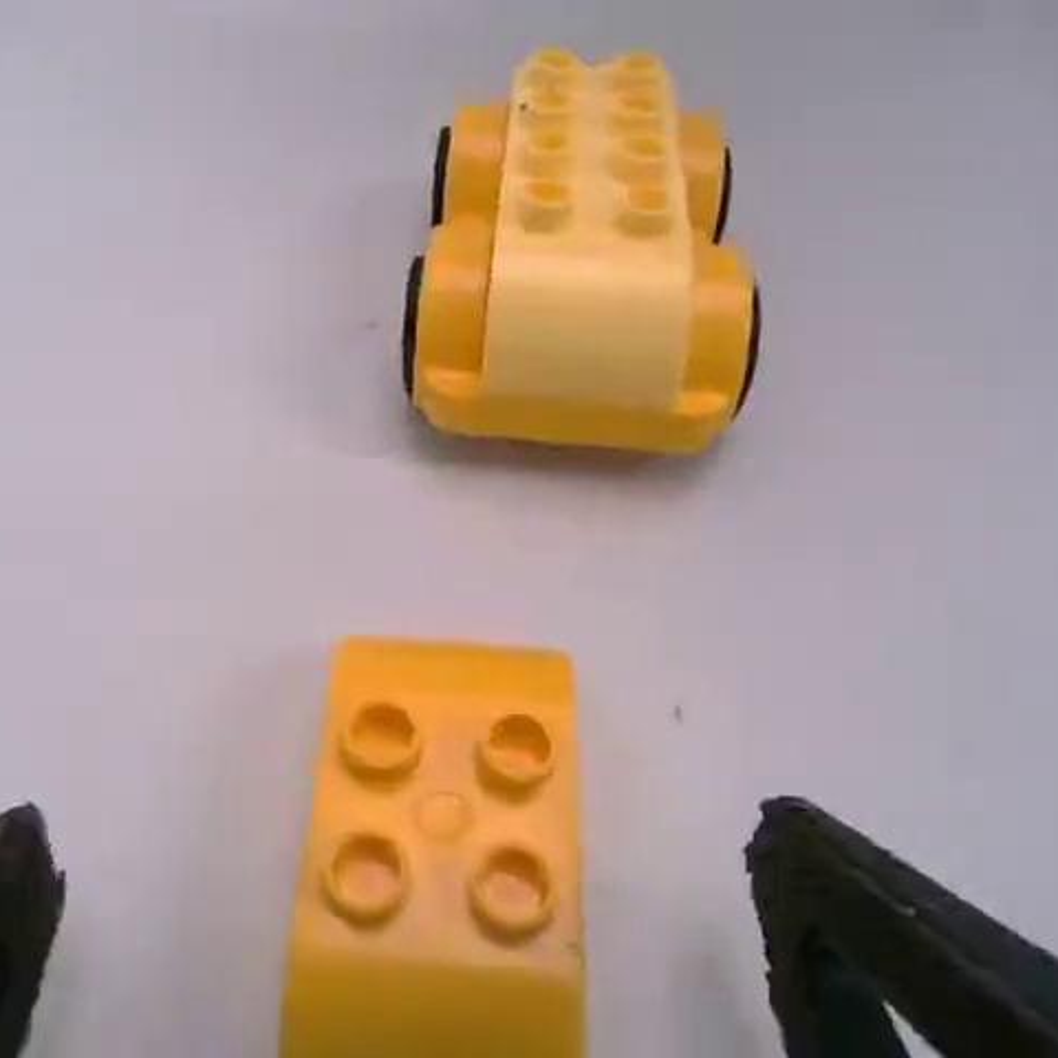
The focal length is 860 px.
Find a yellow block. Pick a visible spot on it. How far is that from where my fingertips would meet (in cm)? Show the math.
Where the fingertips would meet: pixel (406, 849), depth ≈ 9.5 cm
Yellow block: pixel (439, 926), depth ≈ 9.1 cm
Ahead = object depth - fingertip depth = 9.1 - 9.5 = -0.4 cm
Right of the fingertips ≈ 0.3 cm
Down from the fingertips ≈ 0.7 cm
Distance = √(ahead² + right² + down²) = √((-0.4)² + 0.3² + 0.7²) = 0.9 cm
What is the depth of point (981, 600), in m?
0.143
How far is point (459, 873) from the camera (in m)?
0.094
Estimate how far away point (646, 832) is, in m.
0.119
